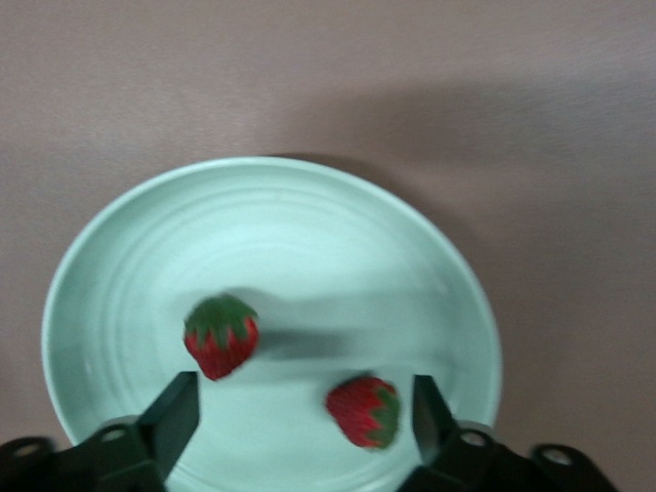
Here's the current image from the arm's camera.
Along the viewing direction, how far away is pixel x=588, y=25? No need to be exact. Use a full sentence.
In camera coordinates, pixel x=588, y=25 has a depth of 15 cm.
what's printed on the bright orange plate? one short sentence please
the plate is actually a pale mint green, and it has no print on it that i can see.
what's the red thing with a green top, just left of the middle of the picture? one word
strawberry
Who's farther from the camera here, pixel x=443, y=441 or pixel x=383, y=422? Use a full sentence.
Seen from the camera, of pixel x=443, y=441 and pixel x=383, y=422 the further one is pixel x=383, y=422.
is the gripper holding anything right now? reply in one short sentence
no, the gripper's jaws are open and don't seem to be holding anything.
